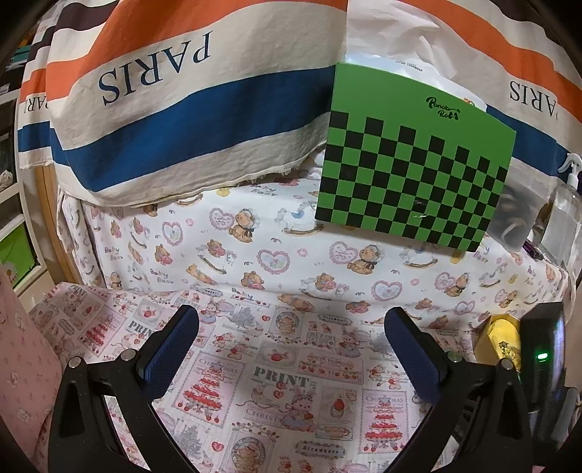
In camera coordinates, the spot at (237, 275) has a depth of 10.4 in.
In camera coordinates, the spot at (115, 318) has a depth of 8.7 in.
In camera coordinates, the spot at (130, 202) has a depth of 8.7 in.
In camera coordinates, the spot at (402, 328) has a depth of 3.5 in.
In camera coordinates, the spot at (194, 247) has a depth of 10.1 in.
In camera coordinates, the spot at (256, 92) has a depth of 6.6 in.
